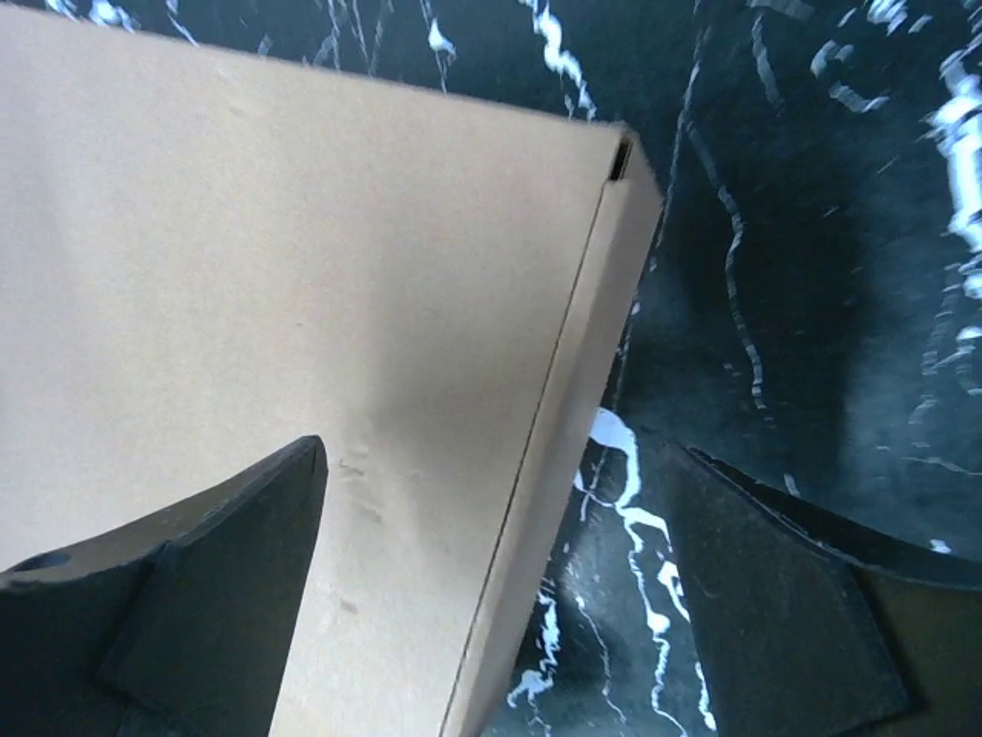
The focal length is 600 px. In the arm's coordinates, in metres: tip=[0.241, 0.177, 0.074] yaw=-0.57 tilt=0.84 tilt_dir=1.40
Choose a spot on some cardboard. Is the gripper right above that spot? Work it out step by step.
Cardboard: pixel (261, 254)
Where the gripper would land: (490, 453)
Offset right in the picture ≈ -0.063 m
Offset up in the picture ≈ 0.051 m
Picture right, in the arm's axes = (cos(yaw), sin(yaw)) = (cos(-0.57), sin(-0.57)) = (0.842, -0.540)
Picture up, in the arm's axes = (-sin(yaw), cos(yaw)) = (0.540, 0.842)
Move = offset right · picture right + offset up · picture up = -0.063 · (0.842, -0.540) + 0.051 · (0.540, 0.842) = (-0.026, 0.077) m
Goal = tip + move = (0.241, 0.177) + (-0.026, 0.077) = (0.215, 0.254) m
Length of the move = √((-0.026)² + 0.077²) = 0.081 m
Lined up (within 0.02 m)? 0.081 ≥ 0.02, so no
